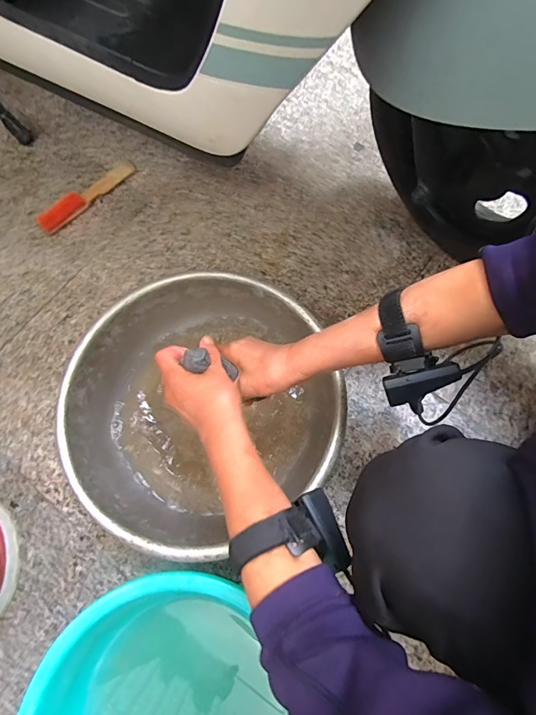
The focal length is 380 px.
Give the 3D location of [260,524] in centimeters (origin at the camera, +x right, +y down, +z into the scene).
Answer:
(-0.6, 13.2, 29.7)

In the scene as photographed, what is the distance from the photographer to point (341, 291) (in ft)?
2.17

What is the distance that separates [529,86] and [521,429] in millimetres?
467

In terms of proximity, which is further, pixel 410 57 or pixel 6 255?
pixel 6 255

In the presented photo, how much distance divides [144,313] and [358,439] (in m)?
0.38

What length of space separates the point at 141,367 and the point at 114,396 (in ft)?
0.20

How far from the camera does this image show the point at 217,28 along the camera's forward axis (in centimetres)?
30.9

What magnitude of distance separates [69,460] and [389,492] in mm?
402

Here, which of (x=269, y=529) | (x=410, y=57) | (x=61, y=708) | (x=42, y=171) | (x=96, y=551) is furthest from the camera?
(x=42, y=171)

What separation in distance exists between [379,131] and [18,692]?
95.9 cm

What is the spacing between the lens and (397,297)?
0.34 meters

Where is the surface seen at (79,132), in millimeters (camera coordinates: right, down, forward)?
(-389, -464, 776)

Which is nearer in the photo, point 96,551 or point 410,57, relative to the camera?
point 410,57

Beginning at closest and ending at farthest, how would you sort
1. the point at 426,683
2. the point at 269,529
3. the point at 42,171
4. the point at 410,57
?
the point at 426,683
the point at 269,529
the point at 410,57
the point at 42,171

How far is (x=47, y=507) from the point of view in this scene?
573 mm

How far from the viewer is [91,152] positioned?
75.7 centimetres

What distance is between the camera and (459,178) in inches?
19.97

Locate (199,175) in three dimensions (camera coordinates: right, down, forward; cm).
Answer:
(-13.3, -35.5, 73.5)

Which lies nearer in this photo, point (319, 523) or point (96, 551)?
point (319, 523)

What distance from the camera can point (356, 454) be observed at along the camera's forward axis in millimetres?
581

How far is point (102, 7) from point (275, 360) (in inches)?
16.74

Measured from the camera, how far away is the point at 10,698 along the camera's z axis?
502mm

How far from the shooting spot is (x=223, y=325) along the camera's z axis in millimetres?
610
